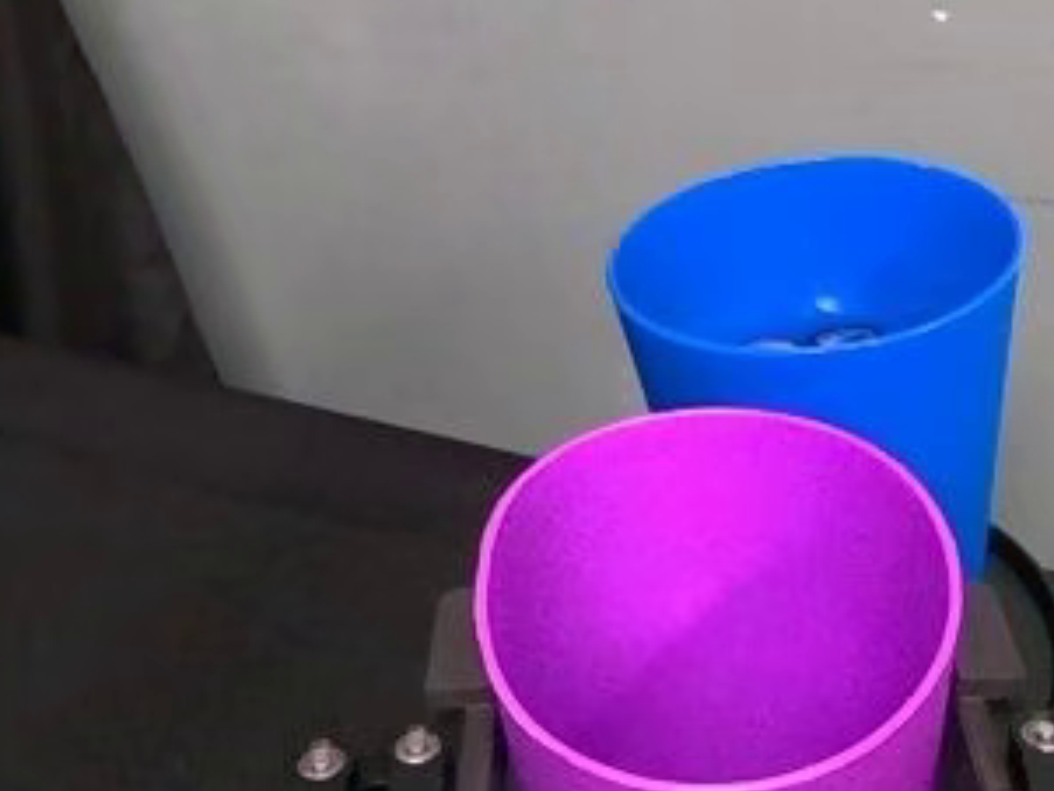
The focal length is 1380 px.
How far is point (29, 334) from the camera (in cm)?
89.8
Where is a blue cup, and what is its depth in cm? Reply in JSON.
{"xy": [824, 288], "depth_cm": 24.5}
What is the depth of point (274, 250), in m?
0.942
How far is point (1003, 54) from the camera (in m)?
0.598
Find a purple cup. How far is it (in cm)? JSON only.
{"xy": [716, 596], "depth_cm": 15.9}
